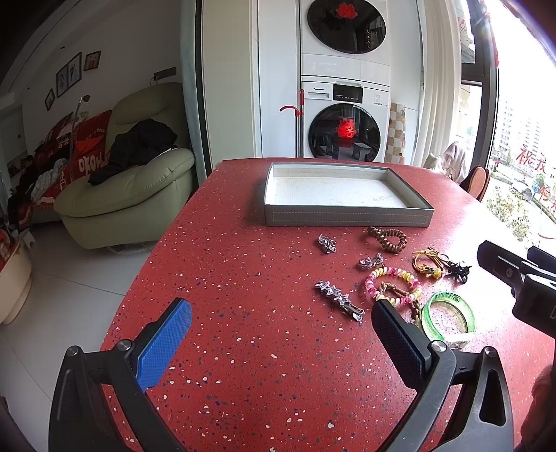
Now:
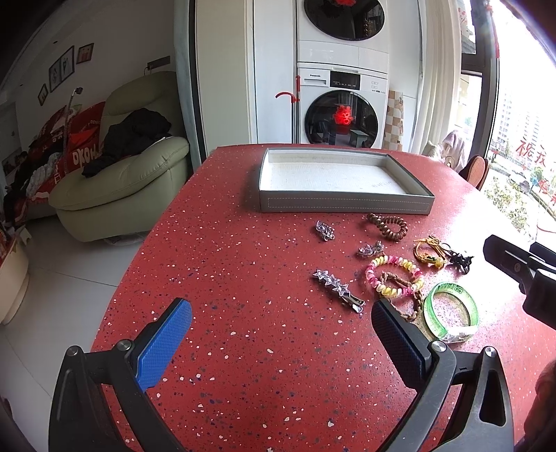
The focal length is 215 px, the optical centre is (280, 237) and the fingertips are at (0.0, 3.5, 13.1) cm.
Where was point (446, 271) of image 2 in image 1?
[444, 281]
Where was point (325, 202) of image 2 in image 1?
[327, 216]
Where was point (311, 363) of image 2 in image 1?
[313, 367]
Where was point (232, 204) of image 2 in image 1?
[238, 217]
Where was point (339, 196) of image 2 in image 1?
[341, 210]
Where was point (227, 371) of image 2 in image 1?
[232, 374]
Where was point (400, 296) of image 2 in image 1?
[398, 305]
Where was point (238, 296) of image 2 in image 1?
[243, 305]
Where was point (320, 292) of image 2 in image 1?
[322, 301]
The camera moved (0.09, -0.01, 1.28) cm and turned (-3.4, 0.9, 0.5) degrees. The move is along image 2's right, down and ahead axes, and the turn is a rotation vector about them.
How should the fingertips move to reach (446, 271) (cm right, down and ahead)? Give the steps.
Same point in image 1: (444, 281)
Lens distortion: too large to triangulate
Depth ≈ 21.3 cm
Right of the camera ≈ 21.3 cm
Down from the camera ≈ 4.3 cm
Offset = (right, down, depth) − fingertips = (21.3, 4.3, 21.3) − (0.0, 3.5, 13.1) = (21.3, 0.8, 8.2) cm
Between the fingers? no
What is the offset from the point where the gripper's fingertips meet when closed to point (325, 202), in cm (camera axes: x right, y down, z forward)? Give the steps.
Same point in image 1: (327, 216)
Lens distortion: small
Without the rotation = (327, 216) rotated by (3.4, -0.9, -0.5) degrees = (324, 203)
Disparity in x = 324 − 325 = -1 px, too small to triangulate
Depth ≈ 29.6 cm
Right of the camera = (x − centre x) × depth ÷ focal length = (325 − 280) × 29.6 ÷ 215 = 6.2 cm
Down from the camera = (y − centre y) × depth ÷ focal length = (202 − 237) × 29.6 ÷ 215 = -4.8 cm
Offset = (right, down, depth) − fingertips = (6.2, -4.8, 29.6) − (0.0, 3.5, 13.1) = (6.2, -8.3, 16.5) cm
Between the fingers? no
